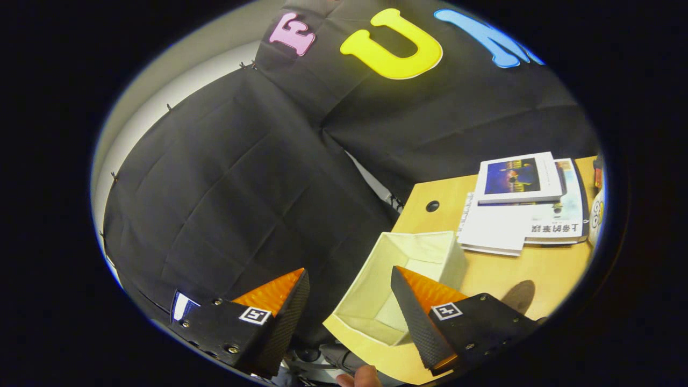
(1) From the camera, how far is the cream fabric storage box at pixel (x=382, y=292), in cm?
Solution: Seen from the camera, the cream fabric storage box at pixel (x=382, y=292) lies at a depth of 41cm.
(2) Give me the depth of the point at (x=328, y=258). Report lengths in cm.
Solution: From the lens, the point at (x=328, y=258) is about 87cm away.
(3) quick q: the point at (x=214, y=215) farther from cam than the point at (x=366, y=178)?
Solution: Nope.
